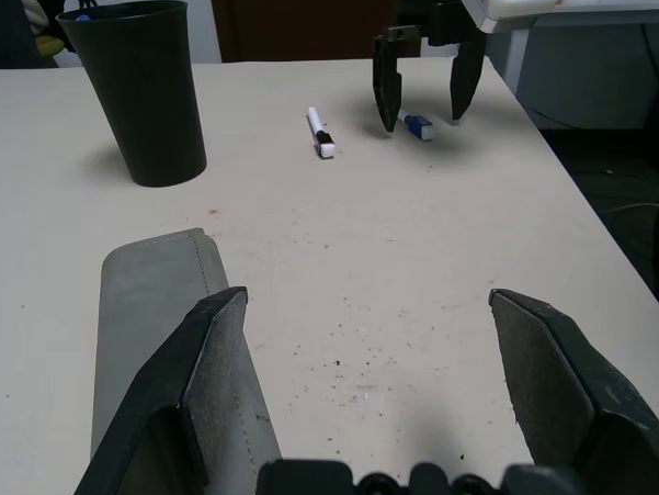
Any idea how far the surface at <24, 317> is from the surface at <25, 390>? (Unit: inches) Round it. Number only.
2
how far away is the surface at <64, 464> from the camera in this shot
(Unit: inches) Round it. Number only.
6
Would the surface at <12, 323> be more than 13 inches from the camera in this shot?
nope
